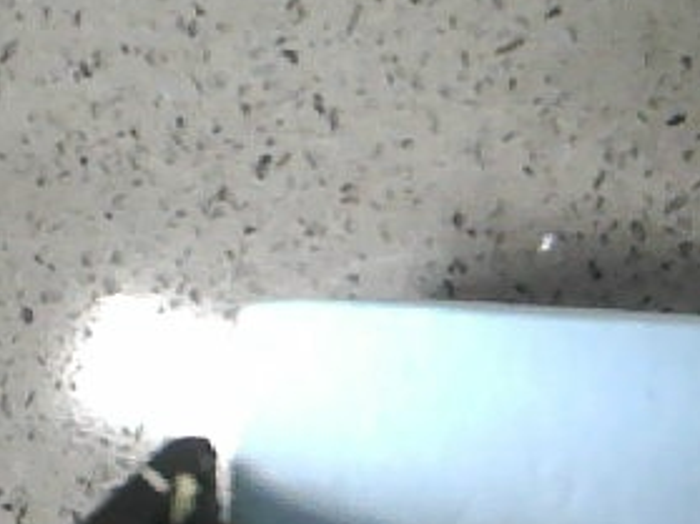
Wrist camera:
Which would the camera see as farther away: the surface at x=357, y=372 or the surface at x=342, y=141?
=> The surface at x=342, y=141 is the farther one.
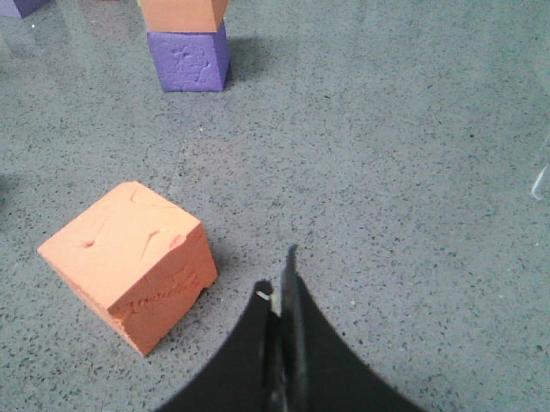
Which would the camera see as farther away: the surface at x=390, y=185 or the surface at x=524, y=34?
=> The surface at x=524, y=34 is the farther one.
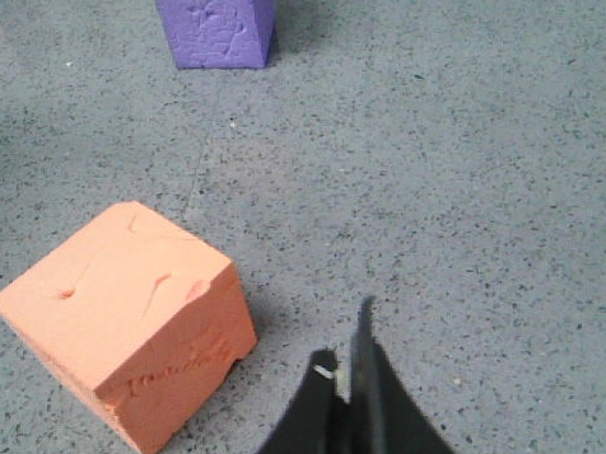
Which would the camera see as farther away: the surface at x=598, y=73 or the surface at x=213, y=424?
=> The surface at x=598, y=73 is the farther one.
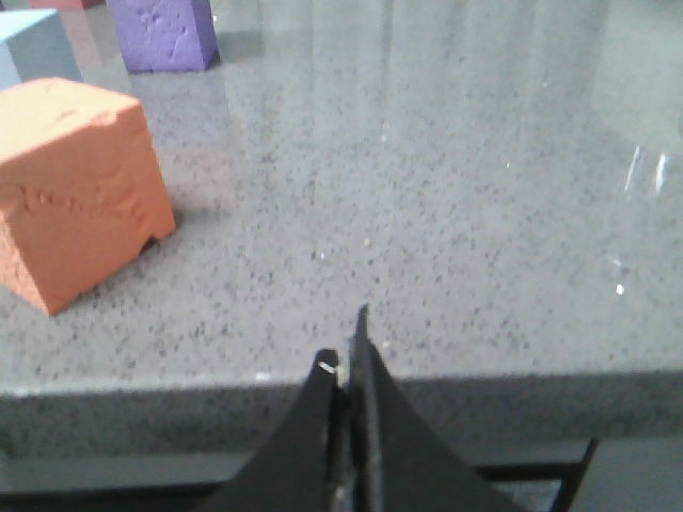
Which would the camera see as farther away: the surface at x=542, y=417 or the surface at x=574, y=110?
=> The surface at x=574, y=110 is the farther one.
